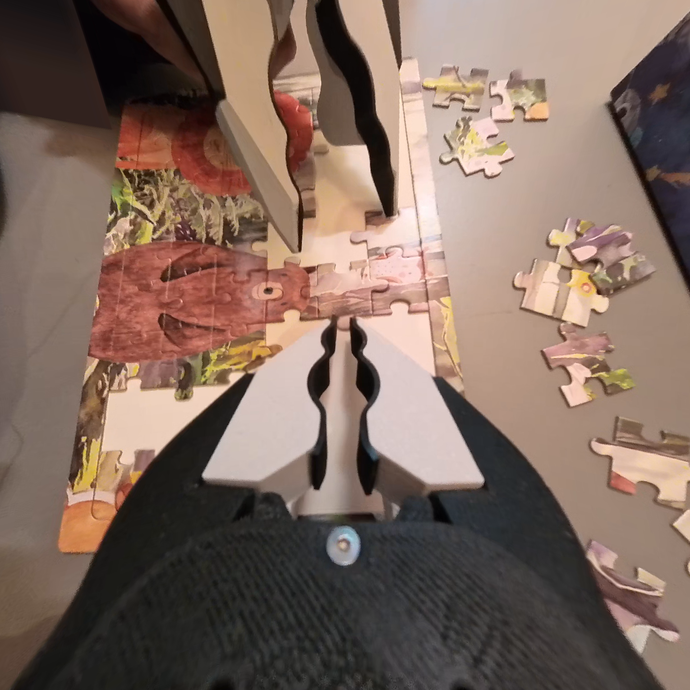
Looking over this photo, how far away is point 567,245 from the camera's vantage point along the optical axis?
16.4cm

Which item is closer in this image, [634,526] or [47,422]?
[634,526]

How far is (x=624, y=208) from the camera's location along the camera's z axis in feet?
0.548

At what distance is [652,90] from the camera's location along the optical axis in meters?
0.161

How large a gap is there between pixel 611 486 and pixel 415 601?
0.151m

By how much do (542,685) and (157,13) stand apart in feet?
0.724

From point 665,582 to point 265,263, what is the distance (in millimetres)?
250

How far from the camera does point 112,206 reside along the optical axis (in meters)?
0.198

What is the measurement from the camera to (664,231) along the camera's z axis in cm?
16.2

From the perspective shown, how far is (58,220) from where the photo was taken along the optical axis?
19.9 centimetres

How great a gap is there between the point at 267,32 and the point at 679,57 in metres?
0.208

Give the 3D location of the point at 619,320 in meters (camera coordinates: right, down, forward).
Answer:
(0.146, -0.013, 0.154)

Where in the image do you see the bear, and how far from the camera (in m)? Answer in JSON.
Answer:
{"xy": [179, 295], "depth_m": 0.179}

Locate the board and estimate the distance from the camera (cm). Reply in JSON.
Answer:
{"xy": [149, 418], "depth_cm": 16.3}

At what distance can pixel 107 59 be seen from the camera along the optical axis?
21.5 cm

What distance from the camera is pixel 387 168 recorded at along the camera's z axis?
155 mm

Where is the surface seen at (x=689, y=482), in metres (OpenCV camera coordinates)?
(0.161, 0.064, 0.135)

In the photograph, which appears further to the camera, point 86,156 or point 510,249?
point 86,156

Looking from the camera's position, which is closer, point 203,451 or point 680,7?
point 203,451
